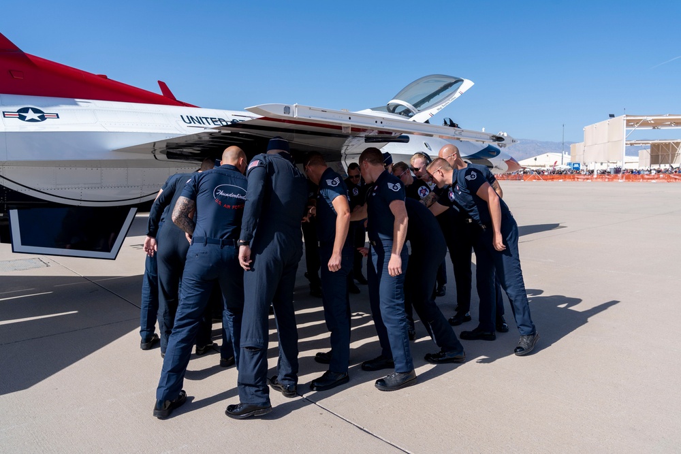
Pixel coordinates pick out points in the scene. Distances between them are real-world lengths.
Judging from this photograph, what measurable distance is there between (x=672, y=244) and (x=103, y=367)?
9706 millimetres

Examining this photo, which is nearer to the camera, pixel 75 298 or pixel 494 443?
pixel 494 443

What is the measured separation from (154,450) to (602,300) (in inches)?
195

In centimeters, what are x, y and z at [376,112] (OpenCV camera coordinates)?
(71, -228, 931)

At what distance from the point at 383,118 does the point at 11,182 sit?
4.08m

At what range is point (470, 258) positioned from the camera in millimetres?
4996

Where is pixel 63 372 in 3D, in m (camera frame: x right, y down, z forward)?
(-2.17, 1.14, 3.66)

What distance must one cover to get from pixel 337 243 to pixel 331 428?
3.88ft

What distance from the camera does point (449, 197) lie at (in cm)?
456

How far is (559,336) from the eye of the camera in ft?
14.2

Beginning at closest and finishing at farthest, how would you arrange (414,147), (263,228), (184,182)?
1. (263,228)
2. (184,182)
3. (414,147)

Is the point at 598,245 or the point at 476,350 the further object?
the point at 598,245

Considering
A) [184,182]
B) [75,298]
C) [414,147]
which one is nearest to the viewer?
[184,182]

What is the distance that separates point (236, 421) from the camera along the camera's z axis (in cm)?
293

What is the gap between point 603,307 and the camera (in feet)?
16.8

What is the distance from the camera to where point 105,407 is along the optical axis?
3102 mm

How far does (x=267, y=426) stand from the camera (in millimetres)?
2867

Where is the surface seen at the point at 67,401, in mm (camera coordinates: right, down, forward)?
(-1859, 1188, 3188)

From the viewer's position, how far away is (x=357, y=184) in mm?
5148

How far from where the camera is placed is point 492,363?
377 cm

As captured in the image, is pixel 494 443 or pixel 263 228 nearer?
pixel 494 443

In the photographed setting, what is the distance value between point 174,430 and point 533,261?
664 centimetres

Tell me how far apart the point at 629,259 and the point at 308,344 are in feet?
19.7
